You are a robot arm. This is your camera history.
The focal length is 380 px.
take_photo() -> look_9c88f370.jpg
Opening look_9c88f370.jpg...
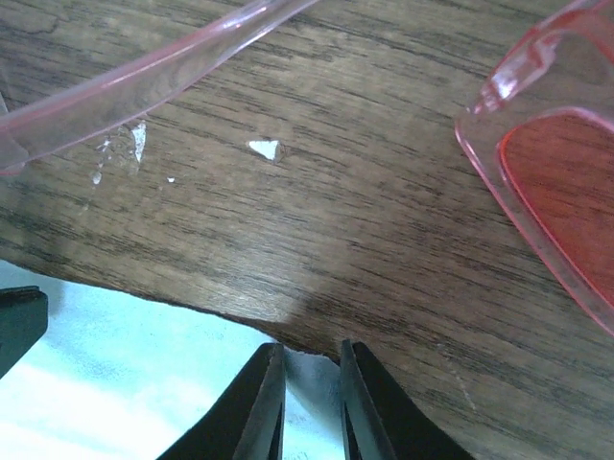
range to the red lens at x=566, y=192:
8.4 cm
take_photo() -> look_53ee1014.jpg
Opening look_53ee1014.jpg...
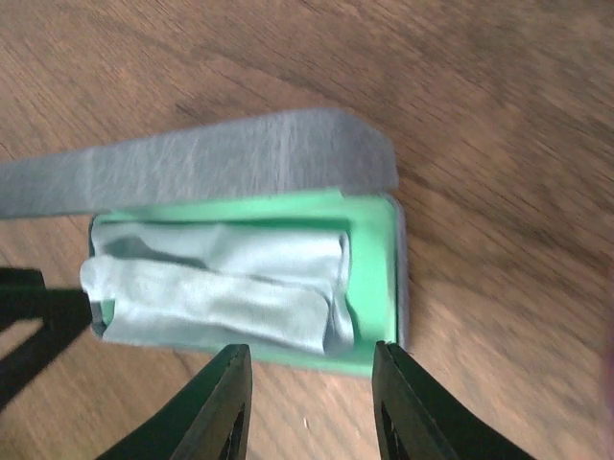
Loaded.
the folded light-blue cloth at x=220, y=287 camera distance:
17.2 cm
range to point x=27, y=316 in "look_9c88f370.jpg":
10.0 cm
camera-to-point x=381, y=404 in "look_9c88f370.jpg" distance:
6.3 cm
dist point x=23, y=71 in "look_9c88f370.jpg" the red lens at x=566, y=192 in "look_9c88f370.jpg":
14.9 cm
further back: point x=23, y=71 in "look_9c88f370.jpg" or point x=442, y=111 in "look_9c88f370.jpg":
point x=23, y=71 in "look_9c88f370.jpg"
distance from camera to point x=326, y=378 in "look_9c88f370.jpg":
9.8 cm
